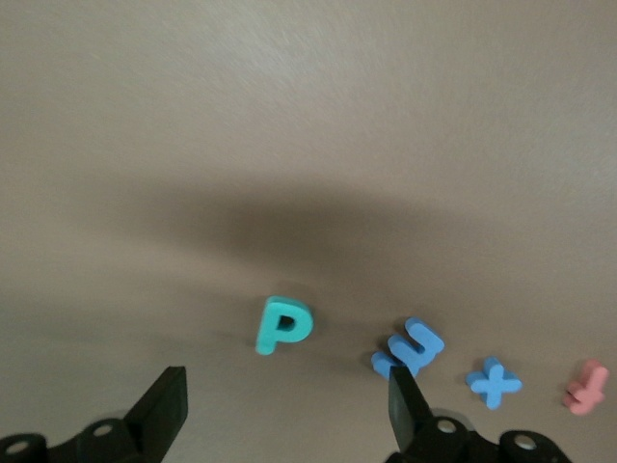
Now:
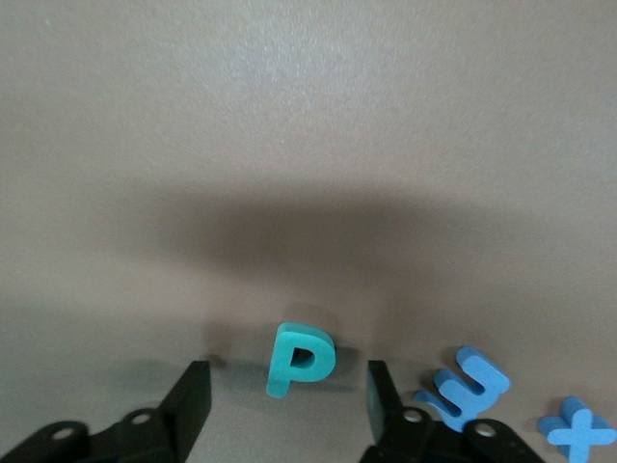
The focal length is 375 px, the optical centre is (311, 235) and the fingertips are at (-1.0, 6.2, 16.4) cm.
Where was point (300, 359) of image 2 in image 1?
[284, 324]
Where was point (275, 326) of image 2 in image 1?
[264, 298]
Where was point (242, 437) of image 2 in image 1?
[234, 387]
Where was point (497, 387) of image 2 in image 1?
[435, 348]
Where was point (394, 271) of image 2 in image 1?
[359, 257]
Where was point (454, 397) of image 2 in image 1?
[402, 356]
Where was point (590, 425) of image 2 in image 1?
[502, 377]
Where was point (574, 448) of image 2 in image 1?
[490, 394]
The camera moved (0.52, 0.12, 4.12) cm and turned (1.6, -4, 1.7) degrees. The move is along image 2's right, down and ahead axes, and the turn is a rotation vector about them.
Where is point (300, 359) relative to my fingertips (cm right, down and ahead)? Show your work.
Same point in image 1: (284, 324)
Lens distortion: small
With the camera's turn undone = (284, 324) rotated by (-1.6, 4, -1.7) degrees = (313, 335)
Parallax in y = 335 − 359 = -24 px
Pixels from centre = 335 − 235 = 100 px
Depth = (focal length × move down − pixels from centre × move ahead) ÷ parallax = (375 × 0.12 − 100 × 4.12) ÷ (-24) = (45 − 412) ÷ (-24) = -367 ÷ (-24) = 15.3 cm
Right of the camera = (x − centre x) × depth ÷ focal length = (300 − 311) × 15.3 ÷ 375 = -0.4 cm
Down from the camera = (y − centre y) × depth ÷ focal length = (359 − 235) × 15.3 ÷ 375 = 5.1 cm
Offset = (right, down, depth) − fingertips = (-0.4, 5.1, 15.3) − (-1.0, 6.2, 16.4) = (0.6, -1.1, -1.1) cm
Is that point where the fingertips would close? maybe
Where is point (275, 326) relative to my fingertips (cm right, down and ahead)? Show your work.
Same point in image 1: (264, 298)
Lens distortion: small
With the camera's turn undone = (264, 298) rotated by (-1.6, 4, -1.7) degrees = (292, 309)
Parallax in x = 292 − 275 = 17 px
Pixels from centre = 292 − 311 = -19 px
Depth = (focal length × move right − pixels from centre × move ahead) ÷ parallax = (375 × 0.52 − (-19) × 4.12) ÷ 17 = (195 − (-78.28)) ÷ 17 = 273.28 ÷ 17 = 16.1 cm
Right of the camera = (x − centre x) × depth ÷ focal length = (275 − 311) × 16.1 ÷ 375 = -1.5 cm
Down from the camera = (y − centre y) × depth ÷ focal length = (326 − 235) × 16.1 ÷ 375 = 3.9 cm
Offset = (right, down, depth) − fingertips = (-1.5, 3.9, 16.1) − (-1.0, 6.2, 16.4) = (-0.5, -2.3, -0.3) cm
Is that point where the fingertips would close? no
